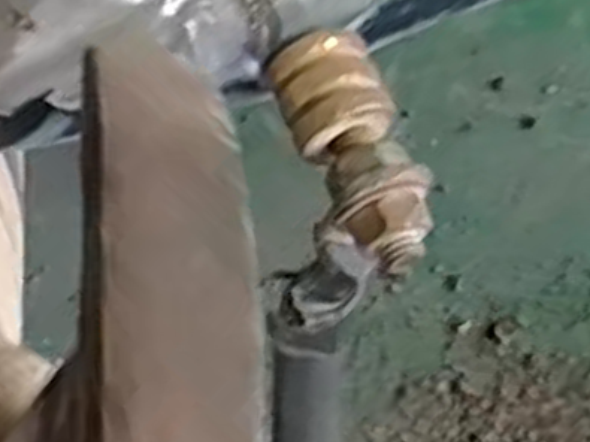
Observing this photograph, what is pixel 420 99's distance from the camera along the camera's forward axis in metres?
0.98

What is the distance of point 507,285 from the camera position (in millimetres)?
848

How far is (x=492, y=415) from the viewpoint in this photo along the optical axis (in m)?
0.78

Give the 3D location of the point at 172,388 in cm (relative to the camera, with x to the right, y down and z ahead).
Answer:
(-1.5, 2.0, 13.5)

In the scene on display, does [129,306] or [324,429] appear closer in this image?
[129,306]

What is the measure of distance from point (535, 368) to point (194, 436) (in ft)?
2.29

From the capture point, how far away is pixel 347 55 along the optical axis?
0.24m

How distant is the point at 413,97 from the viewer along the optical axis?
0.97m

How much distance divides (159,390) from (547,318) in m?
0.73

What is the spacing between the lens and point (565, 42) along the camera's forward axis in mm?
1033

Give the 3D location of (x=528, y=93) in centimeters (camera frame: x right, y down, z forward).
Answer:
(20.7, -11.3, 99.7)

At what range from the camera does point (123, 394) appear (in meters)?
0.13

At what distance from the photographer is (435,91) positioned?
0.98m

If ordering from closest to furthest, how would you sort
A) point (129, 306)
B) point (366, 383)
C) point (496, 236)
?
1. point (129, 306)
2. point (366, 383)
3. point (496, 236)

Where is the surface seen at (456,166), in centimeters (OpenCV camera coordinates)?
(13.3, -4.5, 92.5)

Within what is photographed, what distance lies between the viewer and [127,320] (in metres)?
0.14

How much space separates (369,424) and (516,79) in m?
0.38

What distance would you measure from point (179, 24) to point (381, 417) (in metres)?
0.58

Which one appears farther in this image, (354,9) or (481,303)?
(481,303)

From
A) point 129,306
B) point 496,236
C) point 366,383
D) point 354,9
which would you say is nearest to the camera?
point 129,306

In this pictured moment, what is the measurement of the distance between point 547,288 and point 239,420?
73.9 cm

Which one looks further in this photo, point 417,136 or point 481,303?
point 417,136
